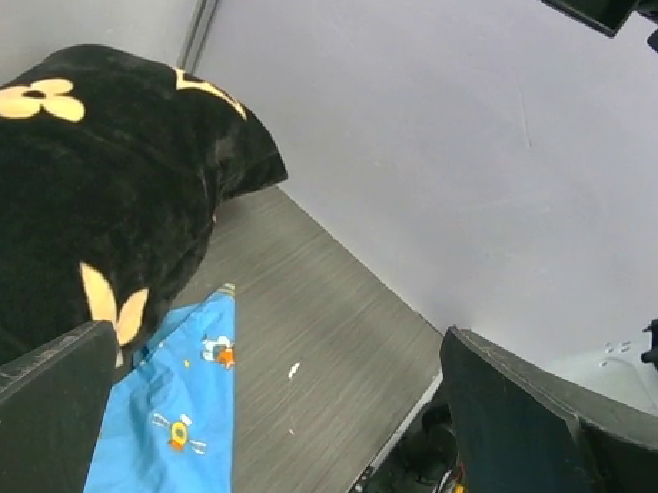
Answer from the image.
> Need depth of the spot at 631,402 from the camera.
529 mm
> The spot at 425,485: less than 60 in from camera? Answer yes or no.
Yes
